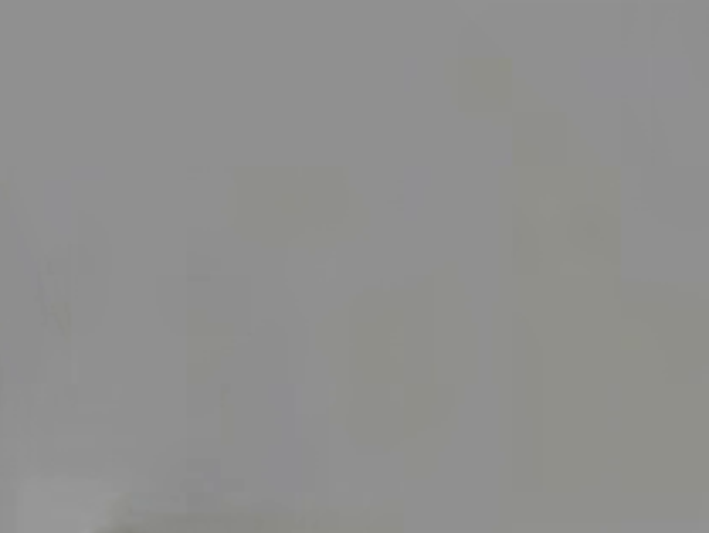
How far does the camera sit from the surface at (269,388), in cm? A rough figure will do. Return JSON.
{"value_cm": 75}
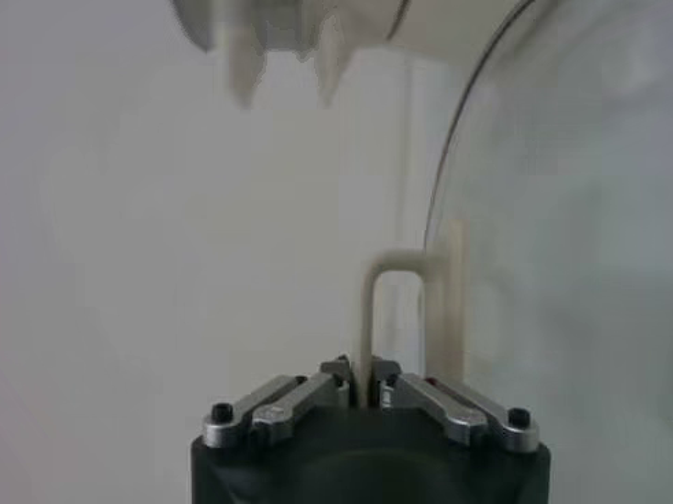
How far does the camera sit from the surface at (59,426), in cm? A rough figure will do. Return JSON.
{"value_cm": 61}
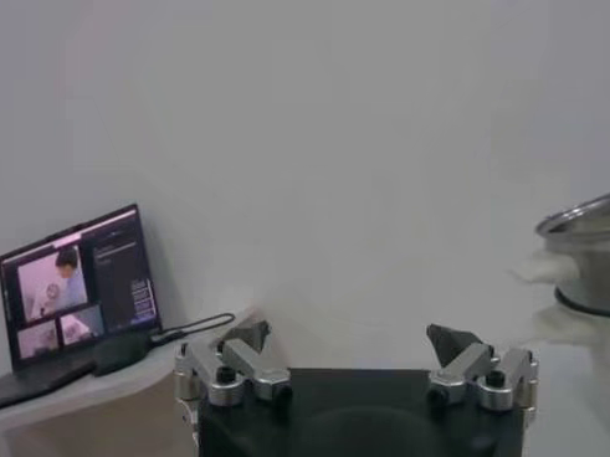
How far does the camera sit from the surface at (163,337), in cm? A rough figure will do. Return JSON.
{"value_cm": 67}
